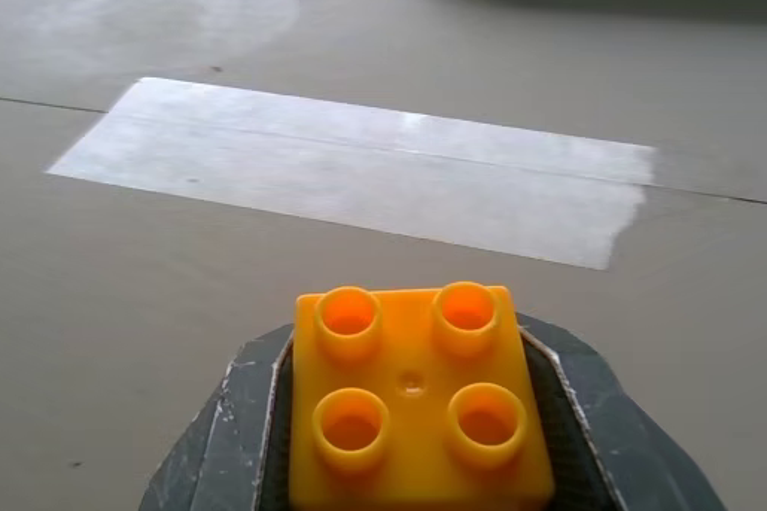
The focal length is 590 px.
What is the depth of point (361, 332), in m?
0.086
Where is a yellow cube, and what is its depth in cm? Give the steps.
Location: (422, 474)
Edges: (293, 437), (540, 427)
Size in the image = √((540 - 293)² + (437 - 427)²) = 247 px
True size ≈ 3.1 cm
Depth = focal length · true size / size in the image = 590 · 3.1 / 247 = 7.4 cm
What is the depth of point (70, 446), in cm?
11.1
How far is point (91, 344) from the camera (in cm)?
12.9
